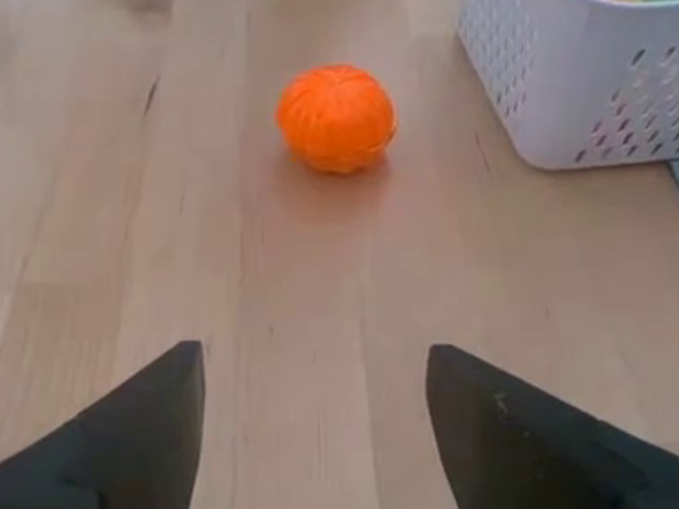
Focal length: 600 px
Q1. Must the end effector translate rightward to align with the orange at pixel [334, 116]? (Y/N)
A1. Y

Q2. How far in front of the tool tip does the orange at pixel [334, 116] sit along the approach axis, ignoring sideways offset? Report lengths in centimeters.
A2. 16.7

